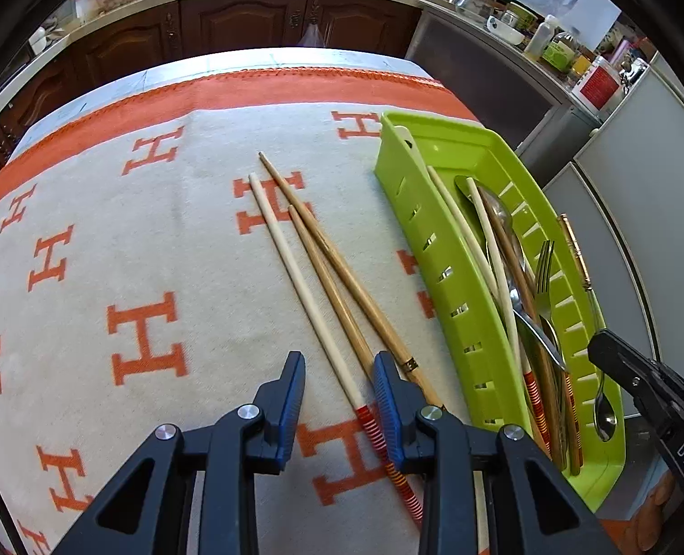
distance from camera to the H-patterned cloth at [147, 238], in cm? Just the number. 13.4
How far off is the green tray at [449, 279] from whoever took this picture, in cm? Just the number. 13.4
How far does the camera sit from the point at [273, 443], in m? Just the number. 0.067
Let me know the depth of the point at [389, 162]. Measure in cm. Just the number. 16.5
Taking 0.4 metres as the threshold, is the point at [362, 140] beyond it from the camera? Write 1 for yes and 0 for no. 0
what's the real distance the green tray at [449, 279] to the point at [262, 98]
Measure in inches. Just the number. 8.8
